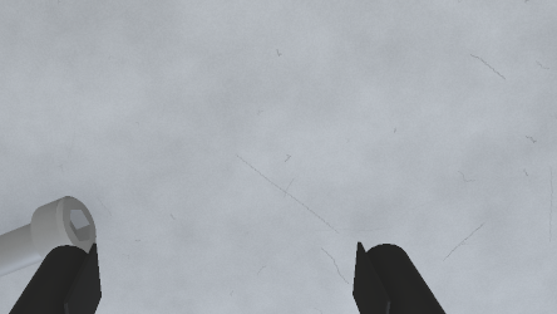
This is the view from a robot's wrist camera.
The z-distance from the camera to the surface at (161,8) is 20.1cm.
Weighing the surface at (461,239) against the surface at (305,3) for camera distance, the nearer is the surface at (305,3).
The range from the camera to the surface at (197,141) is 22.5cm.
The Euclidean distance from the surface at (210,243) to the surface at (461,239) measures 12.8cm.
